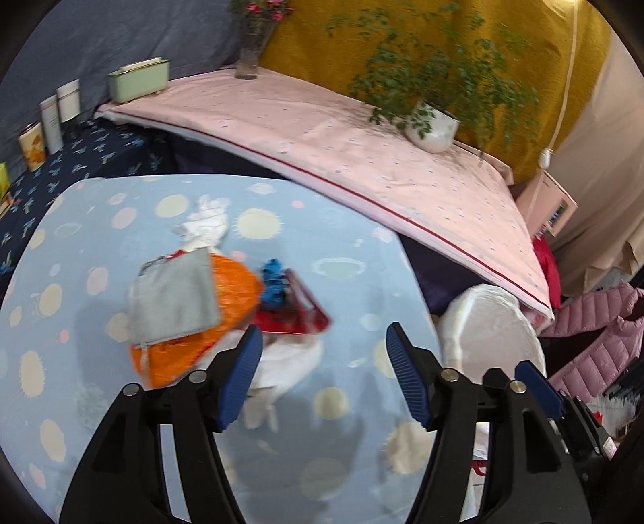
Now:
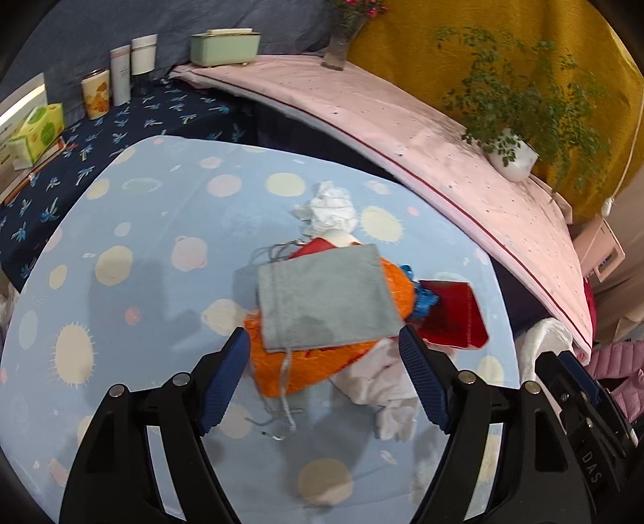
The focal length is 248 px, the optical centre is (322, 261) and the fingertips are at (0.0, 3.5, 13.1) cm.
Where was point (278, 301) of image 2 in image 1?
[138, 308]
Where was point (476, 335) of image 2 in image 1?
[316, 319]
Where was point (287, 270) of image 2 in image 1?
[143, 282]
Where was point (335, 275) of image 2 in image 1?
[175, 279]
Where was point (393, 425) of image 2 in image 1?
[256, 413]
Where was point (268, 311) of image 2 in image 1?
[132, 317]
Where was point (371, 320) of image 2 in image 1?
[198, 314]
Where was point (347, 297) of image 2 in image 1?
[182, 297]
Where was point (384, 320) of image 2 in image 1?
[207, 312]
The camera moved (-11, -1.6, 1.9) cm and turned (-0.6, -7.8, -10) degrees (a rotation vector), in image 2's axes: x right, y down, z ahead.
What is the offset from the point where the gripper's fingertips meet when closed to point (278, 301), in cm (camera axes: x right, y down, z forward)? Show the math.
Match in image 1: (138, 308)
Lens distortion: too large to triangulate
Depth ≈ 17.1 cm
Right of the camera = (x − centre x) × depth ÷ focal length = (278 − 322) × 17.1 ÷ 248 = -3.0 cm
Down from the camera = (y − centre y) × depth ÷ focal length = (301 − 261) × 17.1 ÷ 248 = 2.8 cm
From the fingertips = (right, down, depth) − fingertips = (-3.0, 2.8, 17.1) − (0.0, 3.5, 13.1) = (-3.0, -0.7, 4.0) cm
Between the fingers? no
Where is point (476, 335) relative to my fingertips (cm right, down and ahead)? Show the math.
Match in image 1: (316, 319)
Lens distortion: too large to triangulate
Depth ≈ 16.2 cm
Right of the camera ≈ 12.1 cm
Down from the camera ≈ 5.8 cm
From the fingertips = (right, down, depth) − fingertips = (12.1, 5.8, 16.2) − (0.0, 3.5, 13.1) = (12.1, 2.3, 3.1) cm
Between the fingers? no
